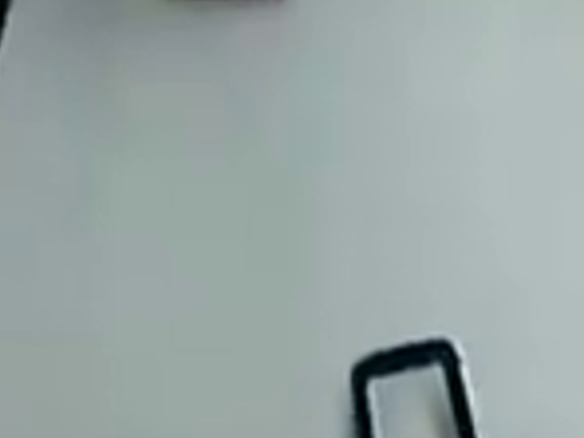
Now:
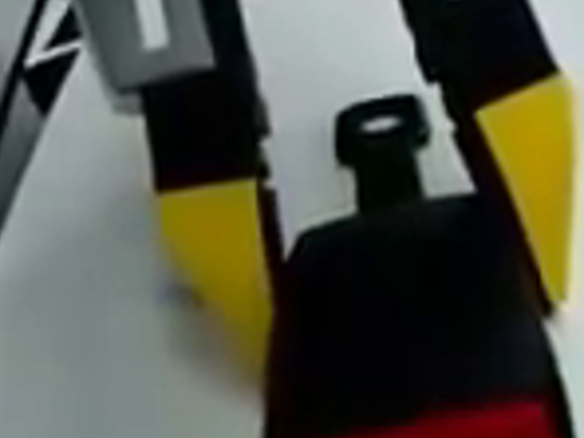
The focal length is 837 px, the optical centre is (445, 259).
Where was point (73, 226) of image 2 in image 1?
out of view
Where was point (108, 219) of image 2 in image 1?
out of view
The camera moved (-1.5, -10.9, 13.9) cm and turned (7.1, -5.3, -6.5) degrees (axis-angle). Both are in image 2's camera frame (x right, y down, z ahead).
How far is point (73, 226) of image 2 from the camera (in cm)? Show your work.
Same point in image 1: out of view, so can't triangulate
Depth: about 23.7 cm
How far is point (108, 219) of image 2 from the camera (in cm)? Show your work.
Same point in image 1: out of view, so can't triangulate
Depth: about 23.7 cm
